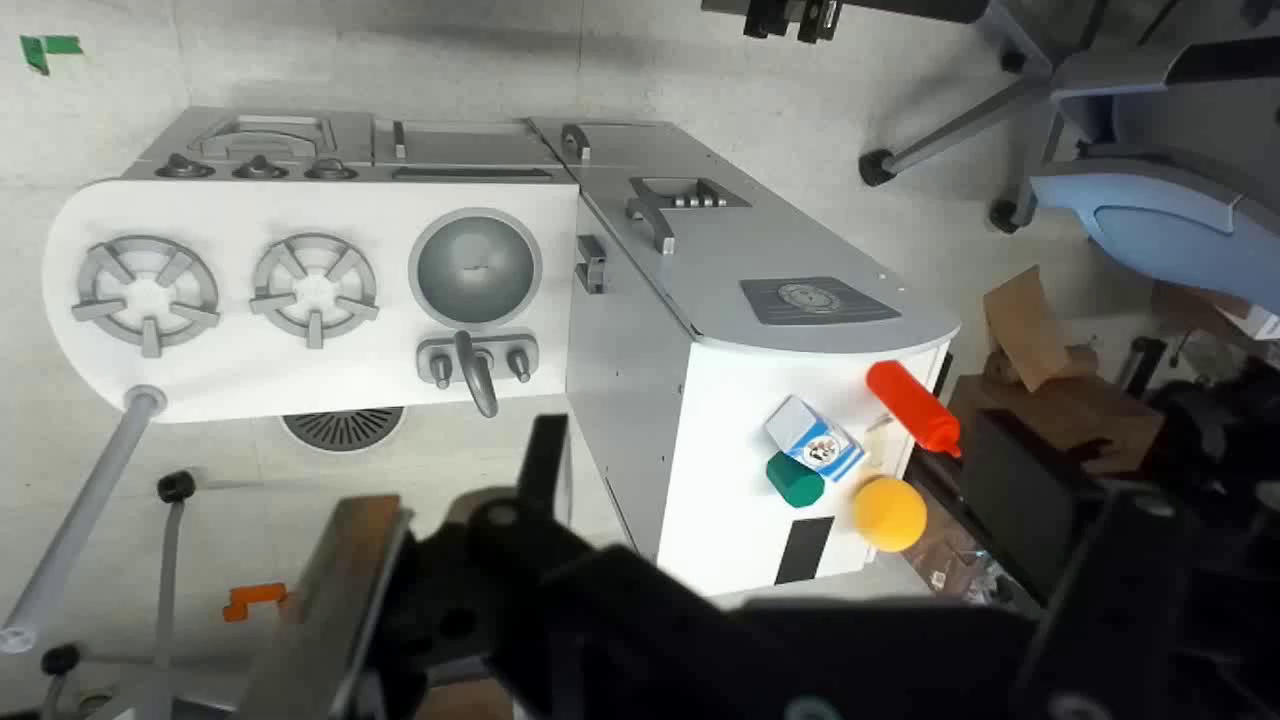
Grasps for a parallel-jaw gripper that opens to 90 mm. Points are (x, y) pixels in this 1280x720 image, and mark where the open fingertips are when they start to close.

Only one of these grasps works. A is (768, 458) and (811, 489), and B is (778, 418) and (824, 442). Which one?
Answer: A

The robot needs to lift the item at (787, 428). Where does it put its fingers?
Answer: [[776, 457], [859, 431]]

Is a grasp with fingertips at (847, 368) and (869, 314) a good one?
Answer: Yes

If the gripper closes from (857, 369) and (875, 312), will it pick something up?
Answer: Yes

